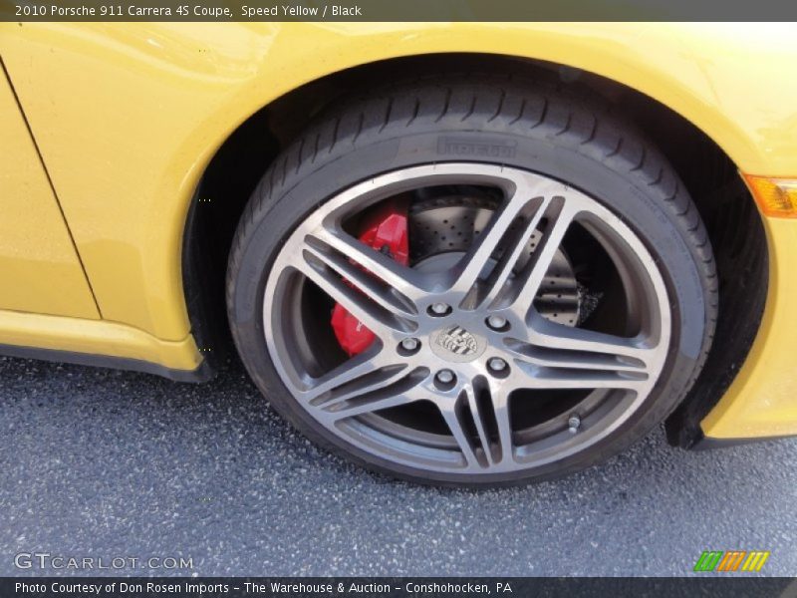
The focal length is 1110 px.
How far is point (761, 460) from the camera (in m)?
1.546
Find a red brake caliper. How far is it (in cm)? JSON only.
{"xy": [386, 242], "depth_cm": 136.0}
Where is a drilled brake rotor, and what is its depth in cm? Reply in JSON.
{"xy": [465, 227], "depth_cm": 137.6}
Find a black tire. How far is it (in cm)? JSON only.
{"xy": [482, 138], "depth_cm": 120.8}
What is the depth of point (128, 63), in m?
1.162
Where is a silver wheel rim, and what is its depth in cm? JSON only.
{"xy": [466, 330], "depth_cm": 133.1}
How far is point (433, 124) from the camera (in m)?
1.207
